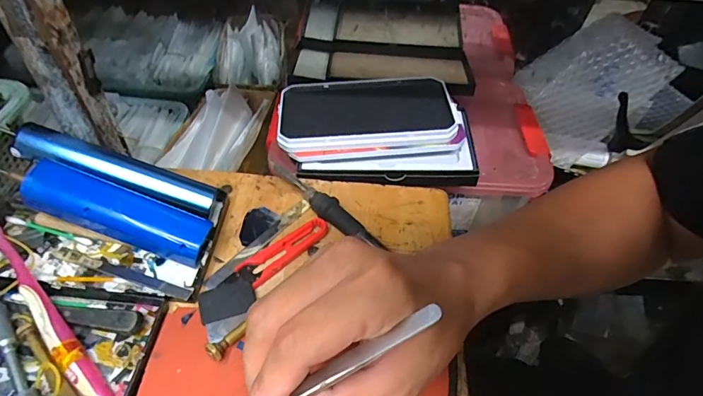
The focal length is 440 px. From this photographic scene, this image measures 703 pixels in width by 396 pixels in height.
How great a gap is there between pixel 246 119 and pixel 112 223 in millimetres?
306

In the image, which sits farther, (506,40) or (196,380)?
(506,40)

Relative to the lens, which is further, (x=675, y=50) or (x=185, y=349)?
(x=675, y=50)

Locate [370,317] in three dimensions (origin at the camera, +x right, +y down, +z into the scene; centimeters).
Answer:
(0.8, 5.1, 18.9)

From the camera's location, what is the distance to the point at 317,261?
21.2 cm

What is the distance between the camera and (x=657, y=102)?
562mm

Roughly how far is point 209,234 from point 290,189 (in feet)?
0.30

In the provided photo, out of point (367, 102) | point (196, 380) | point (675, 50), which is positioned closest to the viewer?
point (196, 380)

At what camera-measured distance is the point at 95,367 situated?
0.938 ft

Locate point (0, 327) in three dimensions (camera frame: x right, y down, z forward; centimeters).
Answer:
(-23.4, 8.6, 29.3)

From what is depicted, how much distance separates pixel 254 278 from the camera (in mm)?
347

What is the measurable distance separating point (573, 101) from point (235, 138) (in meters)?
0.44

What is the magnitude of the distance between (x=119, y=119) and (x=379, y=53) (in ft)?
1.20

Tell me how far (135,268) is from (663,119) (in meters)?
0.64

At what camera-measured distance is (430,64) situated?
0.56 m

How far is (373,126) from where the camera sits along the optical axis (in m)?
0.42

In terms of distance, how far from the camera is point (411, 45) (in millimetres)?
566

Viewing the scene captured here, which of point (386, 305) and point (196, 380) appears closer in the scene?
point (386, 305)

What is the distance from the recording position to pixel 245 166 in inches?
21.68

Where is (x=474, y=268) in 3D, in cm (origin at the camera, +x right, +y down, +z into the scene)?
(7.3, 4.2, 25.9)

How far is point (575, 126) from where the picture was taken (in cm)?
57.9

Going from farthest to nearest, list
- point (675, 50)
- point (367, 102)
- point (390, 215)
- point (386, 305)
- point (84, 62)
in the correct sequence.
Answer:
point (675, 50) > point (367, 102) > point (390, 215) > point (84, 62) > point (386, 305)

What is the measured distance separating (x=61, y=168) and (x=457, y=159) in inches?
13.35
